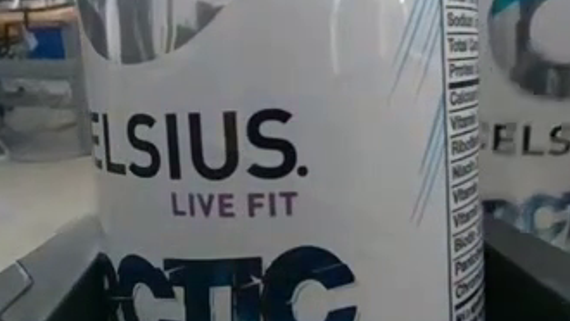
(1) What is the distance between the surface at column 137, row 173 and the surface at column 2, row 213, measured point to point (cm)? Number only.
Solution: 274.4
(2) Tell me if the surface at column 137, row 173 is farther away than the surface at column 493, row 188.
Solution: no
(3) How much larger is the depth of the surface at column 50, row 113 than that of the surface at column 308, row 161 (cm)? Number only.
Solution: 341.3
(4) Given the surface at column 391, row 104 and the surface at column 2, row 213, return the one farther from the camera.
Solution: surface at column 2, row 213
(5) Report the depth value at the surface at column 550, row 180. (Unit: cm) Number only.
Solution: 13.7
